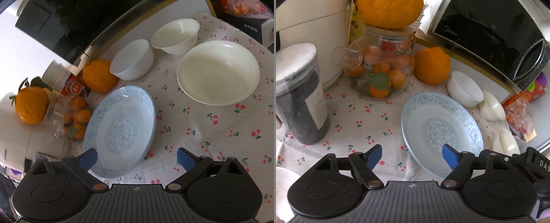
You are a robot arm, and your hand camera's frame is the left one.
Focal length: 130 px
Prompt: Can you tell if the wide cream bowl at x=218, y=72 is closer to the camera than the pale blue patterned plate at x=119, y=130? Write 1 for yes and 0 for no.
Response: 1

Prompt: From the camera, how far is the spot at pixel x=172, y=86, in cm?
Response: 21.4 centimetres from the camera.

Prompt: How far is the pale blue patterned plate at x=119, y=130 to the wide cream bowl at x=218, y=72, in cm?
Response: approx 20.4 centimetres

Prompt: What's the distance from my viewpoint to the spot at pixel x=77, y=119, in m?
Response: About 0.305 metres from the camera.

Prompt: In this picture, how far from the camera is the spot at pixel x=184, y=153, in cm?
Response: Looks like 11.2 centimetres.

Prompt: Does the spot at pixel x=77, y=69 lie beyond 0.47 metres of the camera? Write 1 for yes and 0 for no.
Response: 0

